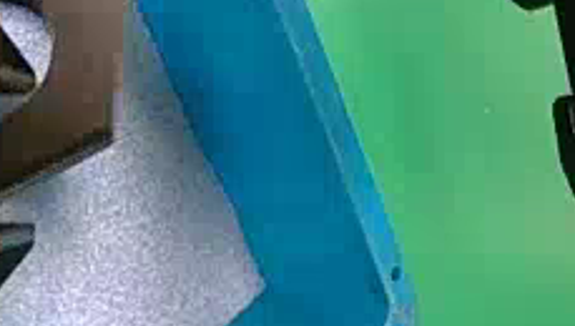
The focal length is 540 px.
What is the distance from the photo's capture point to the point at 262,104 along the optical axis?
259mm

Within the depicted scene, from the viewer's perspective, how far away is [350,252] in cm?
26.6

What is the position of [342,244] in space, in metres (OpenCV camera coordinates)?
(0.027, 0.040, 0.267)

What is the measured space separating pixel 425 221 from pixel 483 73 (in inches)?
6.61

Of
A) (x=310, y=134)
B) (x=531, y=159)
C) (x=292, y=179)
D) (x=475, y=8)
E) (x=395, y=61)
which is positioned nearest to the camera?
(x=310, y=134)

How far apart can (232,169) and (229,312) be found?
0.084 m

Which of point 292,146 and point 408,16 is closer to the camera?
point 292,146

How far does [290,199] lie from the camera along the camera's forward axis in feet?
0.908

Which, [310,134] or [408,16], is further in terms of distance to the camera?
[408,16]

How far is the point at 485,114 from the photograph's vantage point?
20.59 inches

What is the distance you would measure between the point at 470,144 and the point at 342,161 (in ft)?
0.961

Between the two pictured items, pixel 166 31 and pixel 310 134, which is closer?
pixel 310 134

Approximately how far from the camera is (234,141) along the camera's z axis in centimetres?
28.4

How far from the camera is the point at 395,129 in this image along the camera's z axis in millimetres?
434

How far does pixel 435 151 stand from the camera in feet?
1.535

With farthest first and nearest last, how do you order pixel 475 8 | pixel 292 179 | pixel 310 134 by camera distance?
pixel 475 8 > pixel 292 179 > pixel 310 134

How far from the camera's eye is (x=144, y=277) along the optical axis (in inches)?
10.81

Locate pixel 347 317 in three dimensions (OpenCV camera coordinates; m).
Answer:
(0.030, 0.079, 0.281)

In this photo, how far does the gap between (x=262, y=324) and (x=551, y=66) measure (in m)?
0.485

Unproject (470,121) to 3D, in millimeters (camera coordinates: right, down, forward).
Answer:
(167, -38, 505)

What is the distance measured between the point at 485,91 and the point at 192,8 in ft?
1.156

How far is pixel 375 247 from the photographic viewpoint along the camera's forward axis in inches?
10.20

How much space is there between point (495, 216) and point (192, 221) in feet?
1.113
